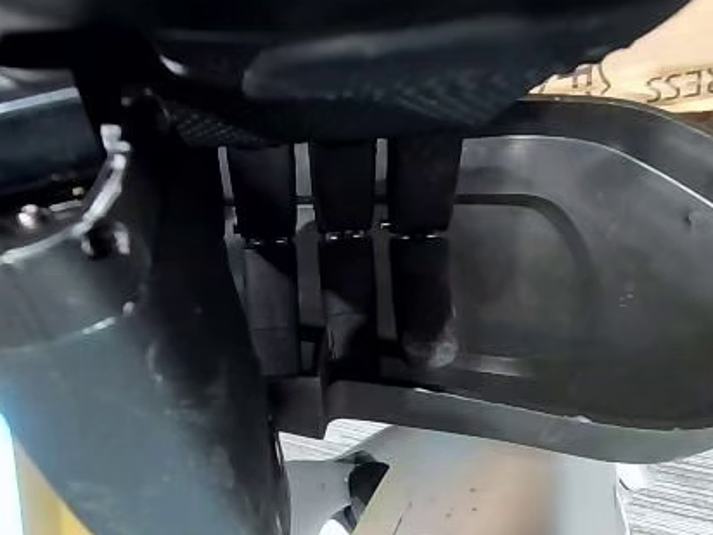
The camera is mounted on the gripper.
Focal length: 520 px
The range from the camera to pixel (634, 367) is 12.9 centimeters.
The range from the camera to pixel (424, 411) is 11.4 centimeters.
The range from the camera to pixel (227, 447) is 6.7 centimeters.
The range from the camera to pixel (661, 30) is 22.1 centimeters.
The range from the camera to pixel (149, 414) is 5.7 centimeters.
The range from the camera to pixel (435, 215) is 11.6 centimeters.
